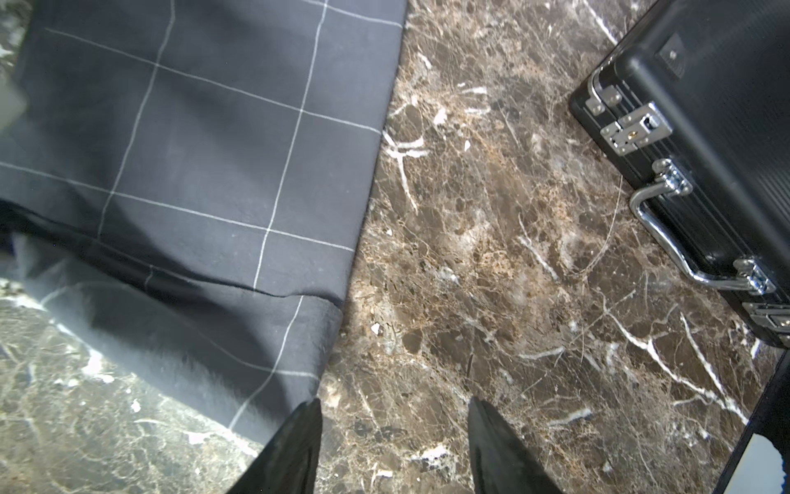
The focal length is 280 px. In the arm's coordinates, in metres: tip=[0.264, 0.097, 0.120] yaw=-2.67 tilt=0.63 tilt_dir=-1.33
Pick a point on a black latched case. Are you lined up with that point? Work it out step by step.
Black latched case: at (681, 105)
Where the gripper would land if it went straight down: (367, 349)
Offset right in the picture ~ 0.214 m
Offset up in the picture ~ 0.162 m
Picture right, in the arm's axes = (cos(yaw), sin(yaw)) = (cos(-2.67), sin(-2.67)) = (-0.891, -0.454)
Picture up, in the arm's axes = (-sin(yaw), cos(yaw)) = (0.454, -0.891)
Move = offset right * picture right + offset up * picture up = 0.214 * (-0.891, -0.454) + 0.162 * (0.454, -0.891) = (-0.117, -0.241) m
New position = tip + move = (0.264, 0.097) + (-0.117, -0.241) = (0.147, -0.144) m
Distance to move = sqrt((-0.117)**2 + (-0.241)**2) = 0.268 m
Lined up (within 0.02 m)? 0.268 >= 0.02, so no
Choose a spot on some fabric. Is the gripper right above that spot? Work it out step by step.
Fabric: at (190, 148)
Where the gripper would land if it went straight down: (367, 349)
Offset right in the picture ~ -0.127 m
Offset up in the picture ~ 0.130 m
Picture right, in the arm's axes = (cos(yaw), sin(yaw)) = (cos(-2.67), sin(-2.67)) = (-0.891, -0.454)
Picture up, in the arm's axes = (-sin(yaw), cos(yaw)) = (0.454, -0.891)
Move = offset right * picture right + offset up * picture up = -0.127 * (-0.891, -0.454) + 0.130 * (0.454, -0.891) = (0.172, -0.058) m
New position = tip + move = (0.264, 0.097) + (0.172, -0.058) = (0.436, 0.039) m
Distance to move = sqrt(0.172**2 + (-0.058)**2) = 0.182 m
Lined up (within 0.02 m)? 0.182 >= 0.02, so no
